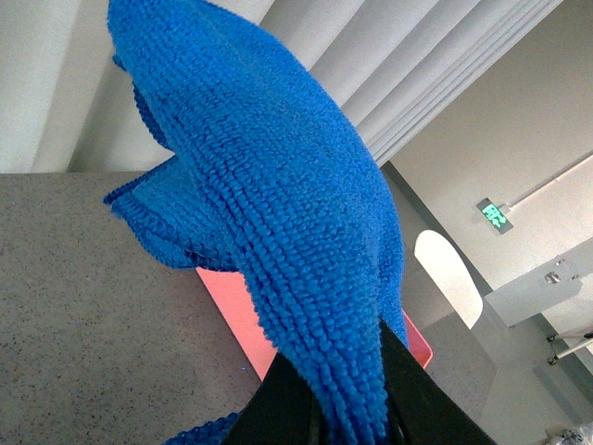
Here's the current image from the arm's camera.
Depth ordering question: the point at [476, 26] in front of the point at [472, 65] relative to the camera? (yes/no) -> yes
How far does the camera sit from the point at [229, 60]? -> 108 mm
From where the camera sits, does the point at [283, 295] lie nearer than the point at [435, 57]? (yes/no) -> yes
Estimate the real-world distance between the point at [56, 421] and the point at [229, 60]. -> 362 mm
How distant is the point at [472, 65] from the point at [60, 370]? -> 923 mm
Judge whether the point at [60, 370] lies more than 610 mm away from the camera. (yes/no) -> no
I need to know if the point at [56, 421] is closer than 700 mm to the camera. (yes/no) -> yes
